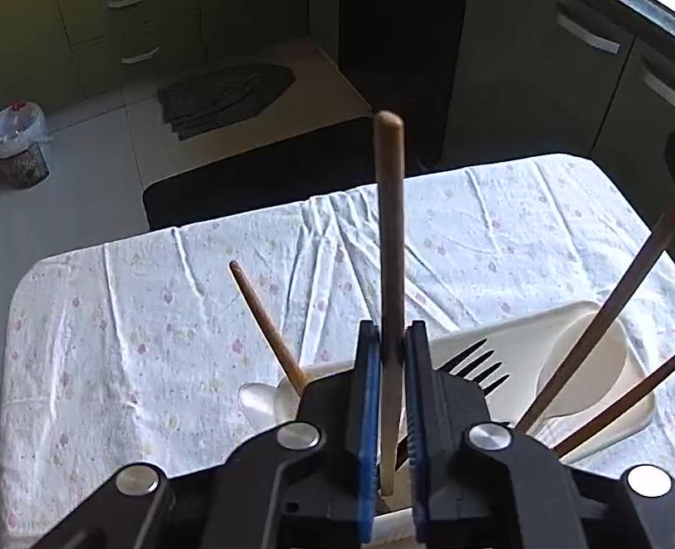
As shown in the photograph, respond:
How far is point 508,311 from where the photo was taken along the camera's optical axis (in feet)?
1.263

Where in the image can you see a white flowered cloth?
(162, 334)

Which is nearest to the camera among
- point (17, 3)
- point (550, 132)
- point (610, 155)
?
point (610, 155)

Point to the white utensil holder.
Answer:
(632, 397)

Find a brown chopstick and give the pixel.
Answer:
[392, 251]

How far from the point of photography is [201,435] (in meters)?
0.333

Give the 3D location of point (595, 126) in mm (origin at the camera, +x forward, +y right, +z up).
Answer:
(738, 423, 237)

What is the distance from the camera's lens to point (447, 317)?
38.5cm

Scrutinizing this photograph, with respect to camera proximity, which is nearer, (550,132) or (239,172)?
(550,132)

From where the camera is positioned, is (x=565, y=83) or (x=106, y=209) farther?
(x=106, y=209)

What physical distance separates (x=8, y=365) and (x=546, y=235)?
18.90 inches

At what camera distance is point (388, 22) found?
123.9 centimetres

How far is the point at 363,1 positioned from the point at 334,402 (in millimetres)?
1451

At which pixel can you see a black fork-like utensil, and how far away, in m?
(473, 363), 0.198 m

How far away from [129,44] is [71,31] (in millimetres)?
223

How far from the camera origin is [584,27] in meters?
0.660

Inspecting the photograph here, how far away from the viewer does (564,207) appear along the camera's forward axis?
17.62 inches

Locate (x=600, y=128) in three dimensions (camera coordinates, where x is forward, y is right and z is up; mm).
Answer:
(729, 428, 232)

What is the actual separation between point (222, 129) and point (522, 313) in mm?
1440

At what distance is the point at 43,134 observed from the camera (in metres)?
1.445

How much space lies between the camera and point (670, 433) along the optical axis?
12.33 inches
